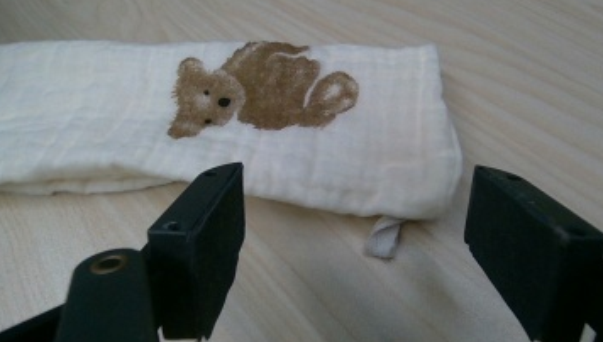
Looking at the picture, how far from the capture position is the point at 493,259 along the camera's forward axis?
8.2cm

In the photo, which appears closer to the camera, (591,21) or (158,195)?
(158,195)

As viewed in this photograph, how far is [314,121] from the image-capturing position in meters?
0.15

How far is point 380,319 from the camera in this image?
117 mm

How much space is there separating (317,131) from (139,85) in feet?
0.30

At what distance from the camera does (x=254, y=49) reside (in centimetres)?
17.2

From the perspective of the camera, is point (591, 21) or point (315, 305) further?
point (591, 21)

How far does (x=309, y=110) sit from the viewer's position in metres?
0.15

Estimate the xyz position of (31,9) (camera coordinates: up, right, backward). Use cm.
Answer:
(9.5, -15.8, -22.0)

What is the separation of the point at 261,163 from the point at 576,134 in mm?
127

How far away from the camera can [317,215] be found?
0.14 metres

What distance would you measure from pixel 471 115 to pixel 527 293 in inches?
3.89

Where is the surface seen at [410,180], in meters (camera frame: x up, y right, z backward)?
(-0.003, 0.040, -0.134)

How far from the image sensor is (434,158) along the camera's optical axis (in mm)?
136

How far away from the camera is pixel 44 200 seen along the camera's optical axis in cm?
15.2

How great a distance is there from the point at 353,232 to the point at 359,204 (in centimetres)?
1.1

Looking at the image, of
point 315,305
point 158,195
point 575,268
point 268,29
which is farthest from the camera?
point 268,29

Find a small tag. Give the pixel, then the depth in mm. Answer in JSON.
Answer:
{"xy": [381, 237], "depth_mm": 130}
